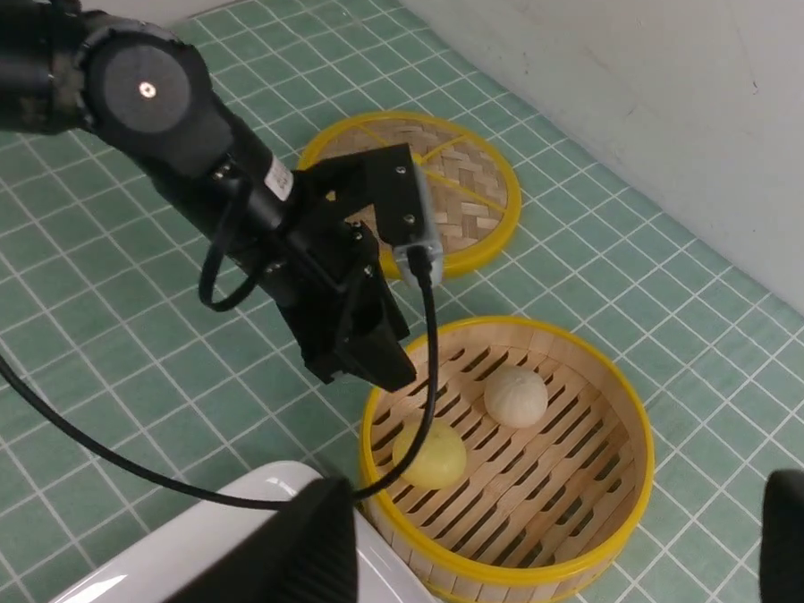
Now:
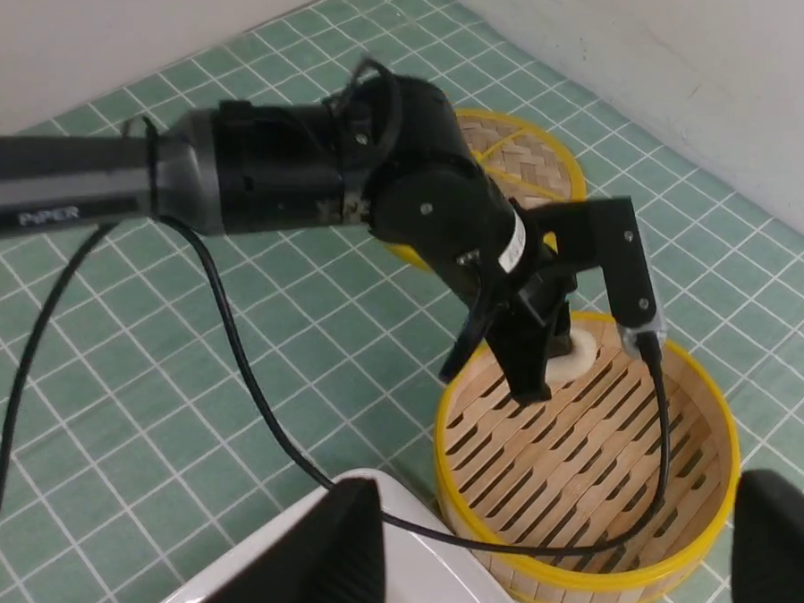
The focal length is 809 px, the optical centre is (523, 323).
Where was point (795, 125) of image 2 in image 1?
[721, 152]
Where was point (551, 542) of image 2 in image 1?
[471, 538]
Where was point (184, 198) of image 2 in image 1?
moved
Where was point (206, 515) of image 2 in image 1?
[121, 502]
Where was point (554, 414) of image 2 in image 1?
[480, 415]
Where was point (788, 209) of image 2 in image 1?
[711, 231]
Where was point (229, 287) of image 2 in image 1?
[155, 274]
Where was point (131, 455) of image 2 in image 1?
[46, 439]
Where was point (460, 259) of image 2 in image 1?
moved
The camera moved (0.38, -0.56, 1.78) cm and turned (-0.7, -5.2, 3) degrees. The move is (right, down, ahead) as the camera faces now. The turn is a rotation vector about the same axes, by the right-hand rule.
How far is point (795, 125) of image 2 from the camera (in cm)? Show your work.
Match in image 1: (721, 152)
Lens distortion: small
With the camera's turn undone = (721, 152) rotated by (0.7, 5.2, -3) degrees = (792, 125)
Shift in x = 792 - 795 = -3 px, too small to triangulate
Estimated depth ≈ 76.1 cm
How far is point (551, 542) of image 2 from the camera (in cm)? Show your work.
Match in image 1: (471, 538)
Lens distortion: small
With the camera's turn undone = (471, 538) rotated by (0.7, 5.2, -3) degrees = (556, 528)
Shift in y = 528 - 542 = -14 px
Pixels from centre = 528 - 323 = 205 px
Depth = (focal length * move down - pixels from centre * move ahead) / shift = (809 * (-0.56) - 205 * 1.78) / (-14) = (-453.04 - 364.9) / (-14) = -817.94 / (-14) = 58.4 cm
